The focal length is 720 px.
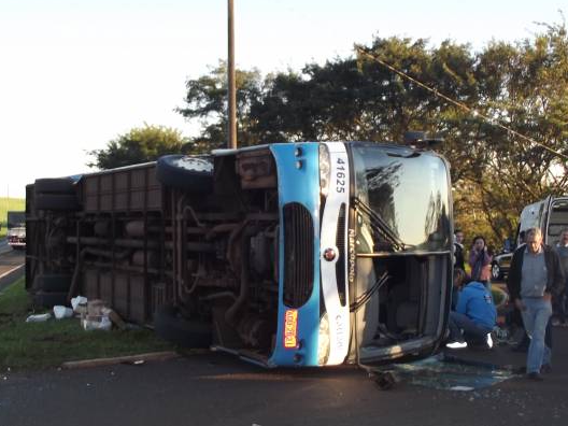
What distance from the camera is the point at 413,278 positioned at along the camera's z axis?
8453 mm

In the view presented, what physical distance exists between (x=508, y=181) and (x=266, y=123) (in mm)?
10308

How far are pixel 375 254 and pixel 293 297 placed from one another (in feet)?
3.35

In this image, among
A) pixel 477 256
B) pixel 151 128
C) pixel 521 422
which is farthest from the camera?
pixel 151 128

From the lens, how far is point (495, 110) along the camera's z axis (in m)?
24.0

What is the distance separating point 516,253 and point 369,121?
20478 mm

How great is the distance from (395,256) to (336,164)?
135cm

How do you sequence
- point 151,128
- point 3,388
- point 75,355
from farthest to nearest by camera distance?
point 151,128, point 75,355, point 3,388

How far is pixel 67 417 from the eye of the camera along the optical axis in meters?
6.23

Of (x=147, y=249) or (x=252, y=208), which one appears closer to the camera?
(x=252, y=208)

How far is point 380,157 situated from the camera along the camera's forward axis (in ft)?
25.8

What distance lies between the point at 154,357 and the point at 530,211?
874cm

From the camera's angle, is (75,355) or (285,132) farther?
(285,132)

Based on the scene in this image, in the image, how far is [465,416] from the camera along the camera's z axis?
20.3 ft

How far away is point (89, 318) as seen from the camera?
11.2 m

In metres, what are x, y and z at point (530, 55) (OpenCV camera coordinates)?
(8.44, -5.39, 25.14)

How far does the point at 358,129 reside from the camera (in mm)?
28590

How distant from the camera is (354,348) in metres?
7.48

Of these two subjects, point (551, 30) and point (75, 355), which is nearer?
point (75, 355)

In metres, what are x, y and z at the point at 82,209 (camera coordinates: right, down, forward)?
(-3.68, -0.07, 12.98)

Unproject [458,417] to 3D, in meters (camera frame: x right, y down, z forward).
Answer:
(1.48, 1.74, 6.15)

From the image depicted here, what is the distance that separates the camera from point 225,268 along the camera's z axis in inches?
337

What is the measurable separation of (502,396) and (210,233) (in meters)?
3.66
